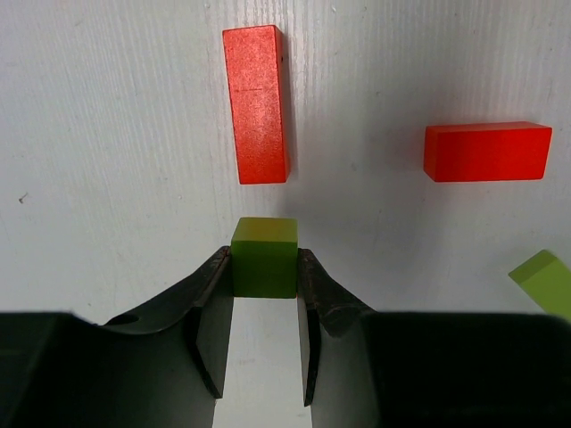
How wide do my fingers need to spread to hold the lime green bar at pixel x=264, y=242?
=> Around 2.5 cm, I'd say.
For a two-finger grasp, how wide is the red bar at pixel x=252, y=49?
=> 2.4 cm wide.
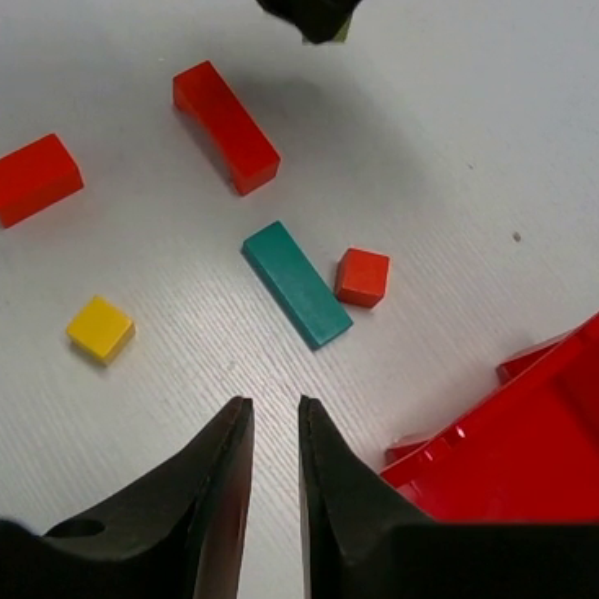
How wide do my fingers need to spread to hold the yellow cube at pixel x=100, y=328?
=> Around 2.8 cm, I'd say.
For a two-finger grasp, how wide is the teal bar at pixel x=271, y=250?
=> 2.7 cm wide.
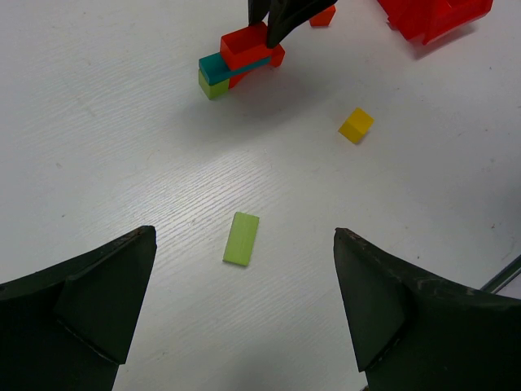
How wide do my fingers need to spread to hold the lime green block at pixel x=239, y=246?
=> Around 2.4 cm, I'd say.
